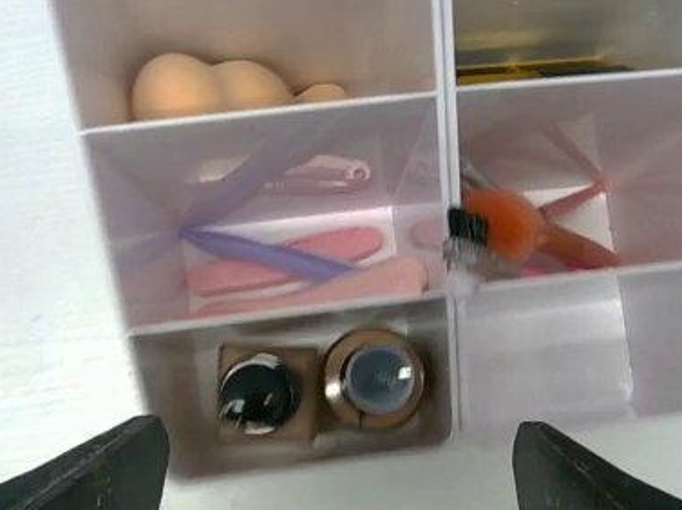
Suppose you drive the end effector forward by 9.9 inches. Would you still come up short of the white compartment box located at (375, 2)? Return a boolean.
false
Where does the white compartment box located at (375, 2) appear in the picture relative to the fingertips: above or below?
above
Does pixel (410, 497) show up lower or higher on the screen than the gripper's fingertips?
lower
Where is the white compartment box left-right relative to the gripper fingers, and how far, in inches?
right: 0.3 inches
